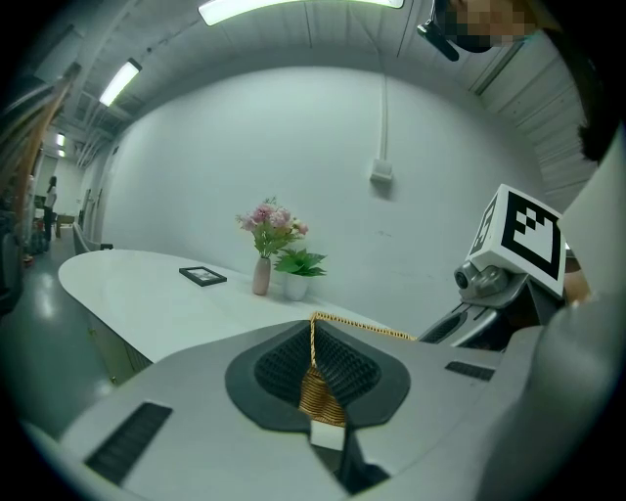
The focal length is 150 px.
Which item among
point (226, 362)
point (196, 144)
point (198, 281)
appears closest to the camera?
point (226, 362)

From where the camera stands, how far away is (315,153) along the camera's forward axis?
0.64m

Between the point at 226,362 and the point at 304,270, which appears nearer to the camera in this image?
the point at 226,362

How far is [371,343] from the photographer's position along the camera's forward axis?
0.213ft

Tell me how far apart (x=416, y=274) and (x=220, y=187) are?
108.2 centimetres

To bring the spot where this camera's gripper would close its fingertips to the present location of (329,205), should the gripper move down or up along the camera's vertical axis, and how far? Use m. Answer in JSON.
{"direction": "up", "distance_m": 0.247}

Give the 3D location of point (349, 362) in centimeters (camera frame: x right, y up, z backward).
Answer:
(1.9, -5.8, -6.4)

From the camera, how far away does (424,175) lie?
1.953 feet

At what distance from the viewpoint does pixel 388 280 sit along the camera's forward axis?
24.03 inches

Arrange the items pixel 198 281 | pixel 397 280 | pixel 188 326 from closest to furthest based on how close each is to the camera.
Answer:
pixel 188 326, pixel 198 281, pixel 397 280

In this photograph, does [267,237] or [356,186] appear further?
[356,186]

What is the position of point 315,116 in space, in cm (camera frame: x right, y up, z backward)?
(1.7, 72.0, -64.5)

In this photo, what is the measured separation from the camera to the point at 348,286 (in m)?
0.62

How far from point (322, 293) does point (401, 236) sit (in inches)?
17.23

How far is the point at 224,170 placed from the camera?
69.6cm

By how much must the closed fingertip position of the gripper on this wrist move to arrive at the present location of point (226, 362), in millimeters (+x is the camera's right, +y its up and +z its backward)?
(-42, 8, 64)

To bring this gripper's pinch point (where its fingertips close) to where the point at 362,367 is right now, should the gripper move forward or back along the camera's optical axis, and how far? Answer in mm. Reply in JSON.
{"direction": "back", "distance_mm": 54}

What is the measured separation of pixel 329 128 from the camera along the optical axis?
0.64 metres

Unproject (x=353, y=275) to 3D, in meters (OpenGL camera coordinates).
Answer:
(0.179, -0.112, -0.623)

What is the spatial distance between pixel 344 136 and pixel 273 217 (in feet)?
1.96

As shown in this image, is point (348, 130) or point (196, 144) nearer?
point (348, 130)

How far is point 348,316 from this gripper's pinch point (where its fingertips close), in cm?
42.7

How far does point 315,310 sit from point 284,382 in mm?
434

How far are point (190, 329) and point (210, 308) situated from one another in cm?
9.8

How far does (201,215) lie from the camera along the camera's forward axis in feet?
2.32

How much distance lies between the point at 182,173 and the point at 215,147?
0.30m

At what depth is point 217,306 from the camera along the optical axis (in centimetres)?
34.8
